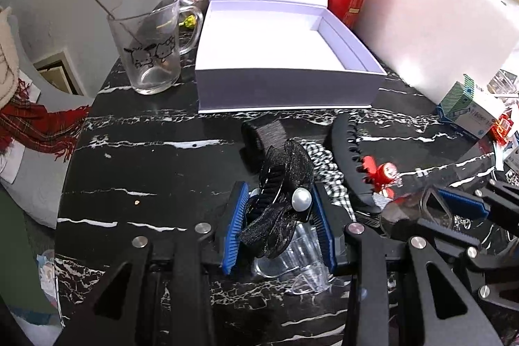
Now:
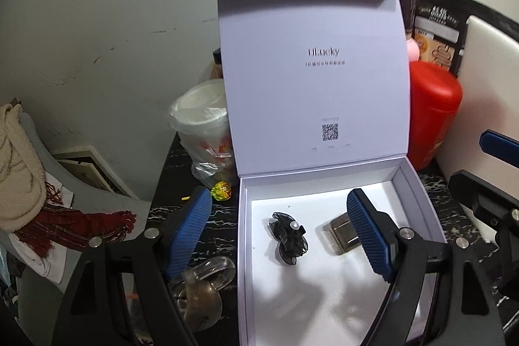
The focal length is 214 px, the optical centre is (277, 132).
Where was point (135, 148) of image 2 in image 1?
[107, 43]
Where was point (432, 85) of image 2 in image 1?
out of view
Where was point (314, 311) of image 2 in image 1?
hidden
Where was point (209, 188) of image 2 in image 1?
[181, 22]
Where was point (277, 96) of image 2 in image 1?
out of view
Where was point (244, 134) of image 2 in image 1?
out of view
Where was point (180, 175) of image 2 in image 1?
hidden
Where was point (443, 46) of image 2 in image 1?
out of view
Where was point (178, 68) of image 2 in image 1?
out of view
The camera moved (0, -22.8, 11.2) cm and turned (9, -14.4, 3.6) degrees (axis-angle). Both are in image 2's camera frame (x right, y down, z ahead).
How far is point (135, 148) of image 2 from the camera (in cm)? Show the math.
Match in image 1: (107, 43)
Lens distortion: too large to triangulate
Depth ≈ 55.8 cm
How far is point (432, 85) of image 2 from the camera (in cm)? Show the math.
Match in image 1: out of view, so can't triangulate
Depth ≈ 20.9 cm
